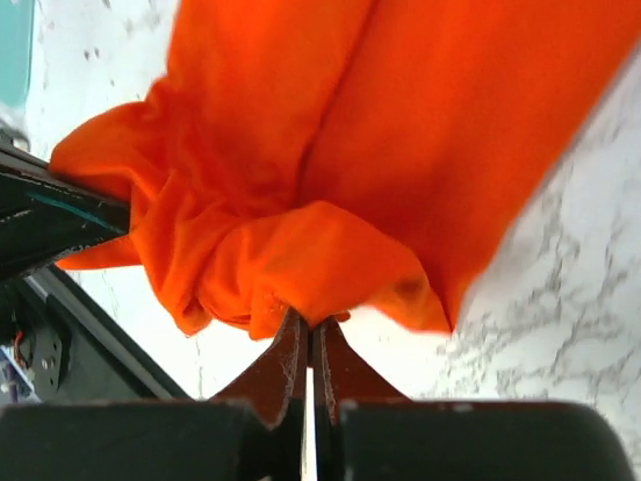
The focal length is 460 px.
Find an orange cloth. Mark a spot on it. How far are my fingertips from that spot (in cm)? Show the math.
Where the fingertips would meet: at (312, 319), depth ≈ 14.9 cm
Orange cloth: at (341, 141), depth ≈ 19.7 cm
Forward = object depth - fingertip depth = 19.7 - 14.9 = 4.8 cm
Right of the fingertips ≈ 1.2 cm
Down from the fingertips ≈ -7.0 cm
Distance = √(forward² + right² + down²) = √(4.8² + 1.2² + (-7.0)²) = 8.6 cm
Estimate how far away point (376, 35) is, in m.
0.180
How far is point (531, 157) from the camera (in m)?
0.158
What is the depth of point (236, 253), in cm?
16.7
